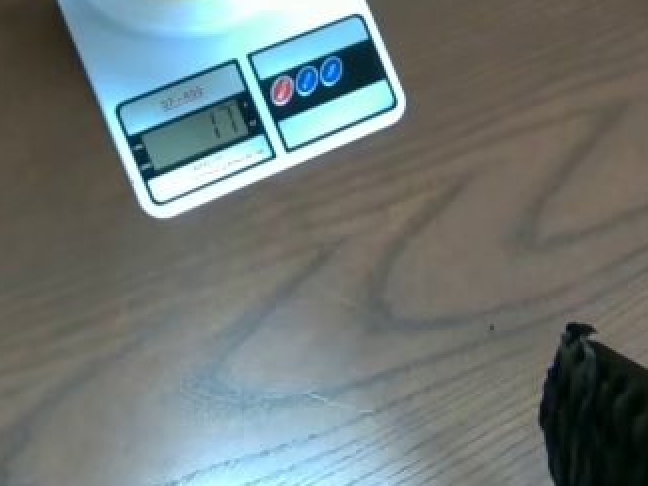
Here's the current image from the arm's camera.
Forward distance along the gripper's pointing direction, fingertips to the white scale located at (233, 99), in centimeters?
24.1 cm
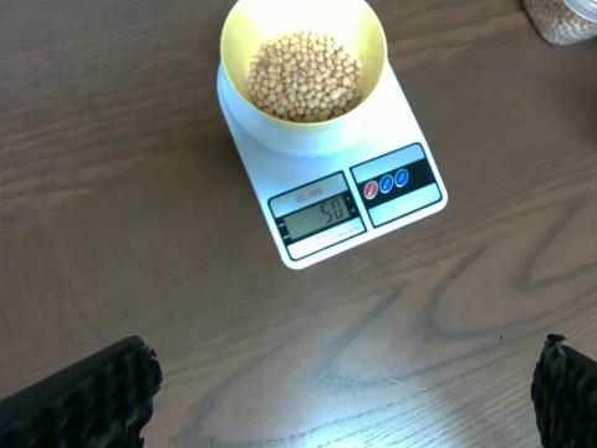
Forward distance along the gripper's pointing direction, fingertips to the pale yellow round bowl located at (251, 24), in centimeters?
27.0 cm
